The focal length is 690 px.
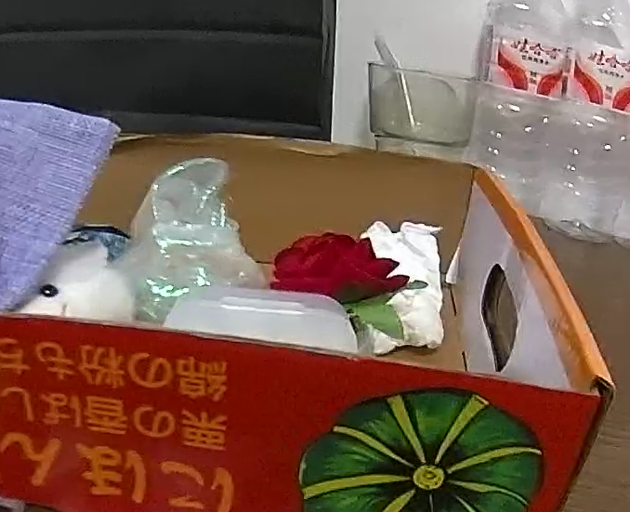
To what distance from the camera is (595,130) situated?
50.6 cm

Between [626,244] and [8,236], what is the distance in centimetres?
48.3

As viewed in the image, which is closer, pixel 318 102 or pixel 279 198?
pixel 279 198

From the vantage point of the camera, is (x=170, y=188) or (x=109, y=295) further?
(x=170, y=188)

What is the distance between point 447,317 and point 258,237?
0.363ft

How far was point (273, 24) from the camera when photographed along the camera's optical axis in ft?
1.480

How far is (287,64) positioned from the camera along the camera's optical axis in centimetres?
45.9

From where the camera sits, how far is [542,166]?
1.734ft

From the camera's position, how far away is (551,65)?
49.2 cm

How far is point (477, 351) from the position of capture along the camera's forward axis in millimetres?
283

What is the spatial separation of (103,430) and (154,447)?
0.54 inches

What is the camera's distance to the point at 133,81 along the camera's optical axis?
1.570 feet

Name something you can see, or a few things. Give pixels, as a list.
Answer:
- glass (418, 98)

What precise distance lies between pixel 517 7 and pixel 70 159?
1.265ft

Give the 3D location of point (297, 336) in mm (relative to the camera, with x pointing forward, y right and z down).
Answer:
(214, -5, 25)

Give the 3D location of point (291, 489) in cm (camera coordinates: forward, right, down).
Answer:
(16.4, -0.5, 5.7)

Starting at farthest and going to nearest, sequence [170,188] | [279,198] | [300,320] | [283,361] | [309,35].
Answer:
[309,35]
[279,198]
[170,188]
[300,320]
[283,361]

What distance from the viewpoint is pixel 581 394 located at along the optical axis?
0.148m
